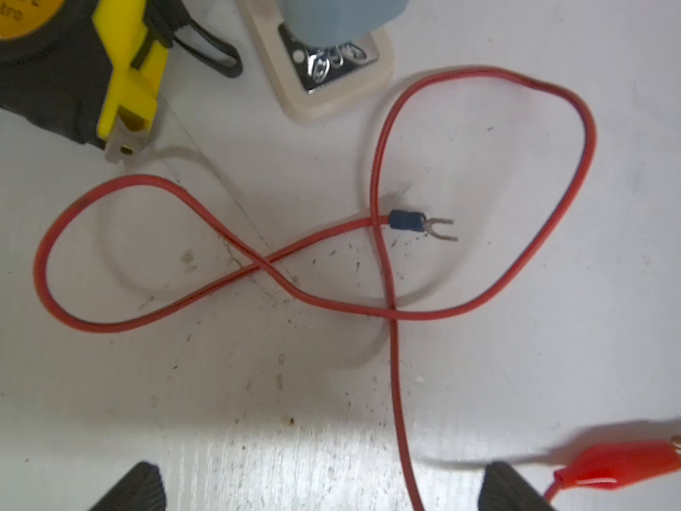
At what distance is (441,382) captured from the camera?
5.58 inches

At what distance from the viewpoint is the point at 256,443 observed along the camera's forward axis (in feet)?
0.43

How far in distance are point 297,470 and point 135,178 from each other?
0.358ft

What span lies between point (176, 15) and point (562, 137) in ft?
0.45

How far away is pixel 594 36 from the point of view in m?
0.15

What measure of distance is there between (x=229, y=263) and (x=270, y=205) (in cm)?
2.3

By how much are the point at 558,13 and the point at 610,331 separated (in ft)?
0.37

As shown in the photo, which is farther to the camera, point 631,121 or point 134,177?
point 631,121

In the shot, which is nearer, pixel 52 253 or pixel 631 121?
pixel 52 253

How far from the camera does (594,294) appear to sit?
150 millimetres

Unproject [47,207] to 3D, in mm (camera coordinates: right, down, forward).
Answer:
(-97, -15, 124)

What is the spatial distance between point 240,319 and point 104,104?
71 millimetres

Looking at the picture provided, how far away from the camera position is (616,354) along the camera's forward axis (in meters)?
0.15

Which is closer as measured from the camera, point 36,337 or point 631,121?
point 36,337

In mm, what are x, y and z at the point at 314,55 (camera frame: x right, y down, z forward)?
(-9, -59, 124)

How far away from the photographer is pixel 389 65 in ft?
0.43

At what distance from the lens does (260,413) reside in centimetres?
13.3

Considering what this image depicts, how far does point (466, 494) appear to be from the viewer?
0.469 feet

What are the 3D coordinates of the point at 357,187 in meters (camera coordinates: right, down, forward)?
(0.005, -0.022, 0.138)

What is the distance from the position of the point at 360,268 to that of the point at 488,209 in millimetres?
51

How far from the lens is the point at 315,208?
0.446 ft
